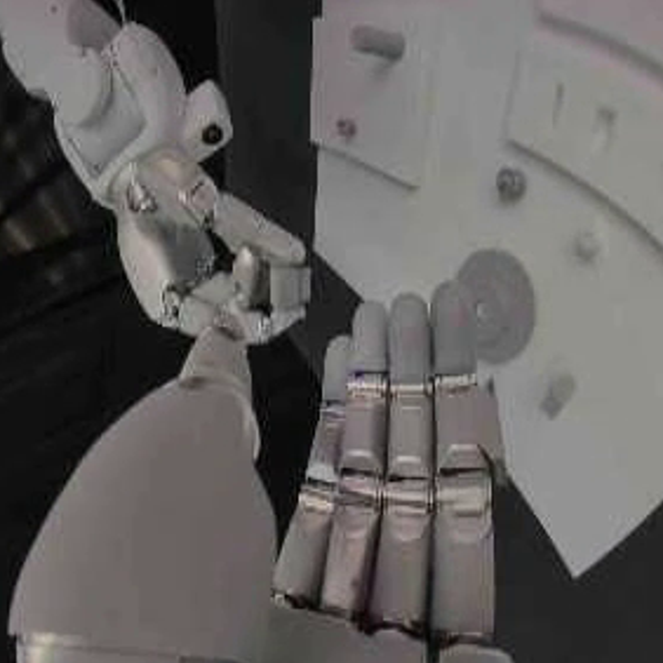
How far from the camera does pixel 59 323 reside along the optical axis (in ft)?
3.215

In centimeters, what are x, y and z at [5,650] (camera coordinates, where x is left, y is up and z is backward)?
(67.1, -51.2, -27.3)

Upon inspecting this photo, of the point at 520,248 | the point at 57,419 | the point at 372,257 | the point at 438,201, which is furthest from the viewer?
the point at 57,419

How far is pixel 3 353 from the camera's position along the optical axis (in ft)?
2.717

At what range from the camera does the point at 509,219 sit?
7.52 inches

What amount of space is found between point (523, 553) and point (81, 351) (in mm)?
1248

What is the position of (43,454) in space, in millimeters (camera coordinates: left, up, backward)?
(795, -241, -613)

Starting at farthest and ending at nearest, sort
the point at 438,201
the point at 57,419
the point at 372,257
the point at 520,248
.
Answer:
the point at 57,419 > the point at 372,257 > the point at 438,201 > the point at 520,248

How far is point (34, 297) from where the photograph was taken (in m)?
1.022

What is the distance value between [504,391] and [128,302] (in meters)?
1.292

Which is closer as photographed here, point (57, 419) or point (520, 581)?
point (520, 581)

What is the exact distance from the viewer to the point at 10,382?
2.455 ft

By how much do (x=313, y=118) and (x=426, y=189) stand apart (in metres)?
0.145

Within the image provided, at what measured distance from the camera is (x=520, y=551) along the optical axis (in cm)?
21.0

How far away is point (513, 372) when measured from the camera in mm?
205

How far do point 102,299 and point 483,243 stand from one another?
137.1 cm

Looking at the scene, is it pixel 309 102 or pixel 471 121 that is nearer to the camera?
pixel 471 121

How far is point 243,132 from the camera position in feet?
1.694

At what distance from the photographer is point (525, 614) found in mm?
200

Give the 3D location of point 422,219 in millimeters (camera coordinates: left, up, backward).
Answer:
(-73, 72, -254)

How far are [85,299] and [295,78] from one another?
48.99 inches

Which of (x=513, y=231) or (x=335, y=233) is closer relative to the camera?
(x=513, y=231)

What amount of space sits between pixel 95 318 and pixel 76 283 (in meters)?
0.264
